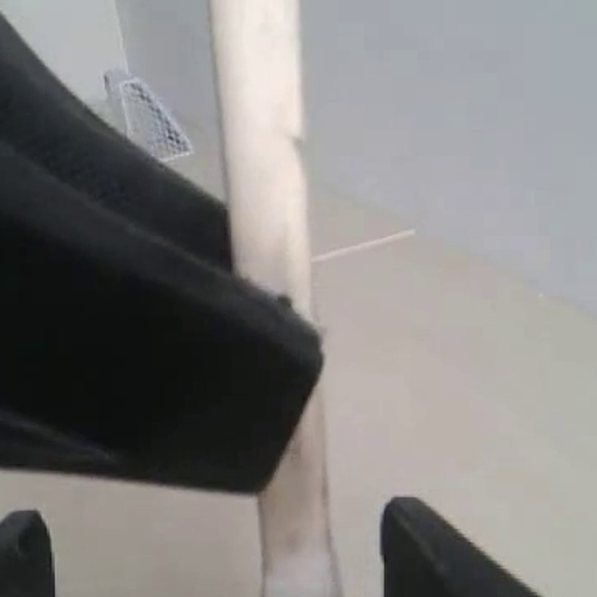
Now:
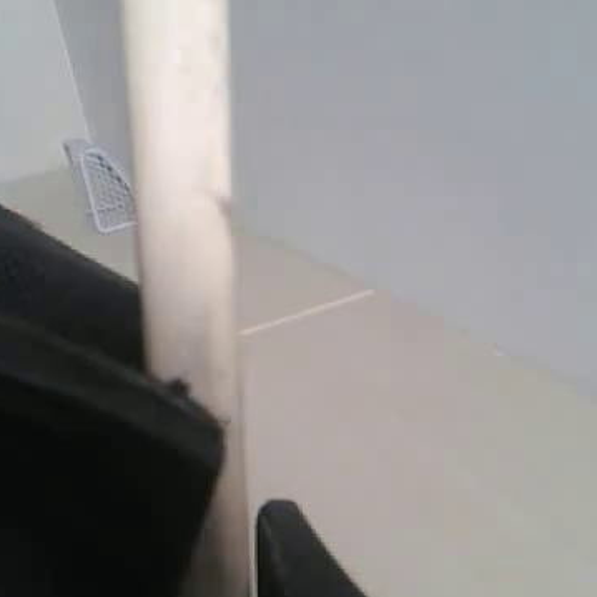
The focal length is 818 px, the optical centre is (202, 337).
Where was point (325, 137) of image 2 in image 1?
[383, 78]
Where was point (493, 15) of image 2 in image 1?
out of view
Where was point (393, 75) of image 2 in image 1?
[461, 13]
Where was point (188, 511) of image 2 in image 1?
moved
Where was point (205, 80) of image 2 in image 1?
moved
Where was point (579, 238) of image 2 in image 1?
out of view
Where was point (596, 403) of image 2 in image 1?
out of view
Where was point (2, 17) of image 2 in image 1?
out of view
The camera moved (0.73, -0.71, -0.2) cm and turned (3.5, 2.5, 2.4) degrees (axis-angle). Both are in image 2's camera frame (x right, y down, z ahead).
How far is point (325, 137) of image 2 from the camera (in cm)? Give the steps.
Same point in image 1: (383, 78)
Lens distortion: small
With the camera's turn undone = (383, 78) rotated by (-3.5, -2.5, -2.4) degrees = (333, 128)
Parallax in y = 128 − 137 = -9 px, too small to triangulate
Depth by eye ≈ 73.8 cm
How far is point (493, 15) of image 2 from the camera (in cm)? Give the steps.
Same point in image 1: out of view, so can't triangulate
Depth by eye ≈ 48.6 cm
